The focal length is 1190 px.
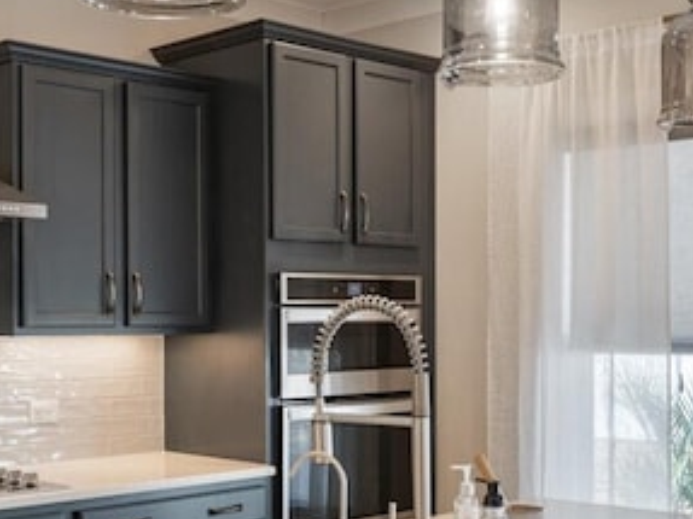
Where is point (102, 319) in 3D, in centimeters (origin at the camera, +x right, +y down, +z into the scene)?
(-87, 22, 422)

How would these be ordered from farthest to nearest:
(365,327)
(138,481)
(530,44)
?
(365,327), (138,481), (530,44)

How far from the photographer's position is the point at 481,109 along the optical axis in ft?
16.3

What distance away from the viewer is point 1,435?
4.27 meters

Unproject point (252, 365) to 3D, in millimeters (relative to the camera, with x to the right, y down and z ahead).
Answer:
(-349, 393, 4386)

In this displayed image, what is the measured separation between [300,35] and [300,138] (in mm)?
382

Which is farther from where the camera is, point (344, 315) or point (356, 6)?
point (356, 6)

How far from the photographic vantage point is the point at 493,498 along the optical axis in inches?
93.1

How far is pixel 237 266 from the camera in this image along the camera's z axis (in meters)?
4.47

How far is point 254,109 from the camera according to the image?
443 centimetres

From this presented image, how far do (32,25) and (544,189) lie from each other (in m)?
2.02

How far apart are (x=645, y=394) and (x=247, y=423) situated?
4.71ft

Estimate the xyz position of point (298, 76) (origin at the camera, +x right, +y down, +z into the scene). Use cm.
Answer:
(-18, -68, 451)

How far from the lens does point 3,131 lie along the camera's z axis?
406 centimetres

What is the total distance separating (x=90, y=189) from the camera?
4217 mm

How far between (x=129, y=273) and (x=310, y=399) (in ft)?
2.67

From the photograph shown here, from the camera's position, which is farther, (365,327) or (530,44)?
(365,327)

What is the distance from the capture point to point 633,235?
4331 millimetres

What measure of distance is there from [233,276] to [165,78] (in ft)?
2.54

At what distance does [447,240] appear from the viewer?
5085mm

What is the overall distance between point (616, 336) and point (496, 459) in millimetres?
711

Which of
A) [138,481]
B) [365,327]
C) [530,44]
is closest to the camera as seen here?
[530,44]
